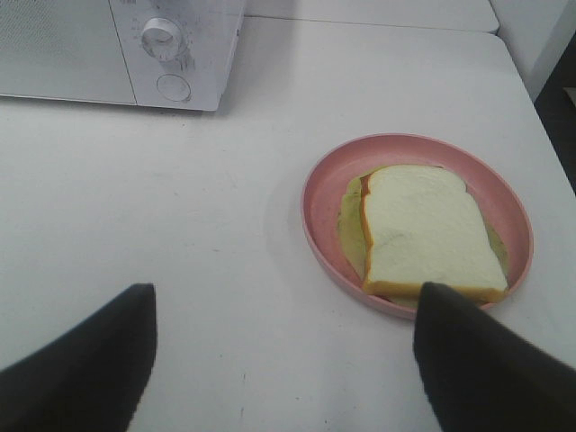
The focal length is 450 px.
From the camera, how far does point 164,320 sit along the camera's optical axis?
1.225 feet

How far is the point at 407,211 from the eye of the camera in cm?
39.1

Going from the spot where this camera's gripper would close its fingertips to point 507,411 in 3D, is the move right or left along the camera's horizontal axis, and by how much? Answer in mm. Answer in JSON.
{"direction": "right", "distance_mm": 38}

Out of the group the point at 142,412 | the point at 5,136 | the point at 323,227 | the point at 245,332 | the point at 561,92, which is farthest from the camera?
the point at 561,92

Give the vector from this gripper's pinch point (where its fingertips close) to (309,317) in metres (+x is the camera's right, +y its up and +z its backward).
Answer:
(0.018, -0.069, -0.260)

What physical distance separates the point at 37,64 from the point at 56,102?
0.065m

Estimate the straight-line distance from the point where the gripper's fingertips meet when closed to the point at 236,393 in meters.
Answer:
0.250

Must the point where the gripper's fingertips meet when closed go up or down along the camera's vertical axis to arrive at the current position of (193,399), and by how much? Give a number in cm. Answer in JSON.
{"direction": "down", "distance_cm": 11.7}

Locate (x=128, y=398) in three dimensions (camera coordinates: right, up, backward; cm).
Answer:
(-3.5, -4.4, -10.0)

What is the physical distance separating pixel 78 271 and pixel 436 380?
367 mm

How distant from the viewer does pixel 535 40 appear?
0.612 m

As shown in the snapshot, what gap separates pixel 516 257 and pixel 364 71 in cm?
32.0

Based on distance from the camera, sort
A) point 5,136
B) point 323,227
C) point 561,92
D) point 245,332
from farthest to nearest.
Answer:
point 561,92, point 5,136, point 323,227, point 245,332

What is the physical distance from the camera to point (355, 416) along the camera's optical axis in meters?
0.333

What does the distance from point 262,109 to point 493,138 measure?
0.910 ft

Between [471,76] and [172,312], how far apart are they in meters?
0.494

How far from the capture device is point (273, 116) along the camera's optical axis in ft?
1.784

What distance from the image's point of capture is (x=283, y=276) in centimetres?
40.4

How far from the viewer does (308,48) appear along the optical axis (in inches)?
25.25

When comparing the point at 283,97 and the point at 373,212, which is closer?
the point at 373,212

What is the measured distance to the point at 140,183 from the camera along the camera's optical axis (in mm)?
469

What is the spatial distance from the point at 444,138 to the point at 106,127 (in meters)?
0.393

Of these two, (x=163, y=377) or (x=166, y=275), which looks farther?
(x=166, y=275)

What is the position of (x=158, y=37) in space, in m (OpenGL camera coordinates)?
(-0.123, 0.153, -0.431)

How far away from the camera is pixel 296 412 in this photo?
33.3 cm

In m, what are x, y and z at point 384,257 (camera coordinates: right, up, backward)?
(0.077, -0.048, -0.360)

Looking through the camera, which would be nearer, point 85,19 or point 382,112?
point 85,19
